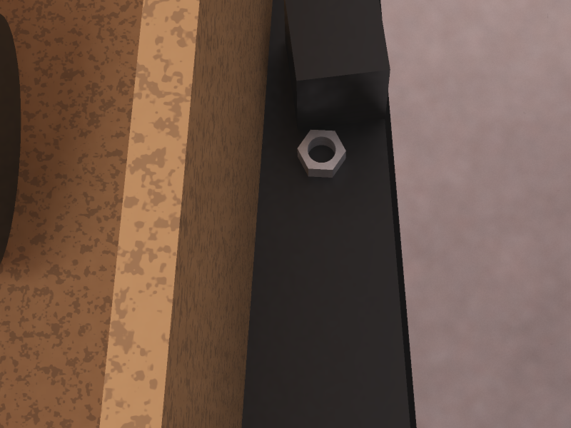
(1) For the log: distance between the surface at <282, 166> and the nut at pixel <322, 140>?
Solution: 0.6 in.
(2) Is the surface at <203, 8> farther from the camera than the surface at <282, 166>?
Solution: Nope.
(3) Which is farther out, the nut at pixel <322, 140> or the surface at <165, 20>?
Solution: The nut at pixel <322, 140>.
